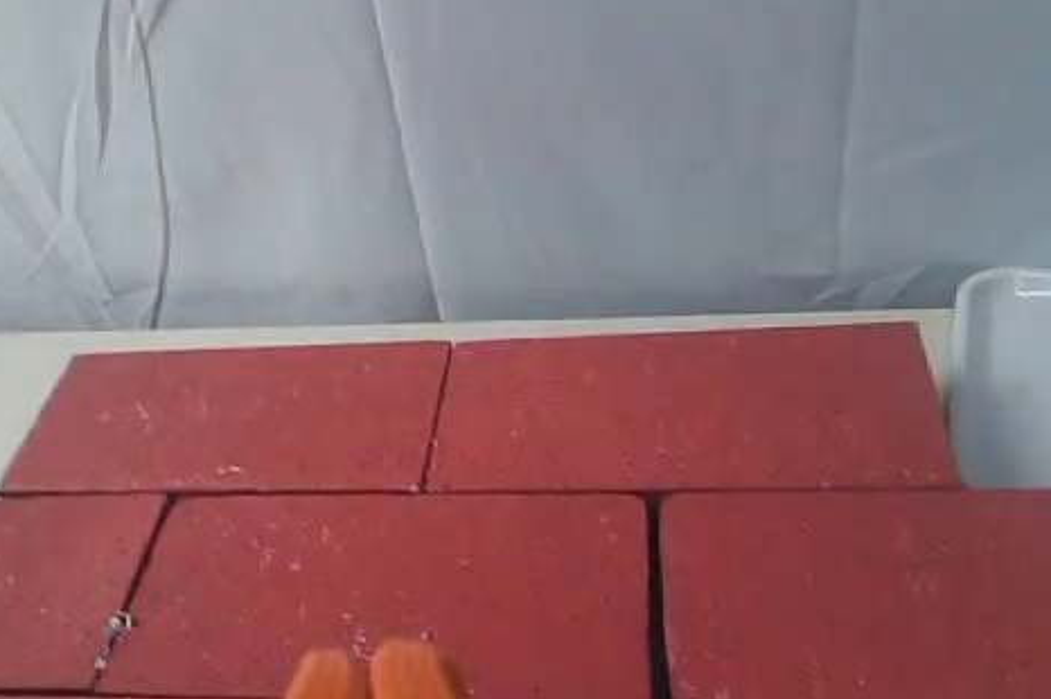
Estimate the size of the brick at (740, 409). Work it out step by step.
Actual span: about 23.4 cm
Edges: (441, 419), (939, 404)
Span in the image = sqrt((939 - 441)^2 + (419 - 404)^2) = 498 px
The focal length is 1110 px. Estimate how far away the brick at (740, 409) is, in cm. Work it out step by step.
Distance from the camera = focal length * actual span / span in the image = 1110 * 23.4 / 498 = 52.2 cm
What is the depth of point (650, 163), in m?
0.643
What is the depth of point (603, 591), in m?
0.477
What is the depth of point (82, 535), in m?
0.564
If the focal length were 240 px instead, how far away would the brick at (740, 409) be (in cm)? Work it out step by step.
Distance from the camera = focal length * actual span / span in the image = 240 * 23.4 / 498 = 11.3 cm
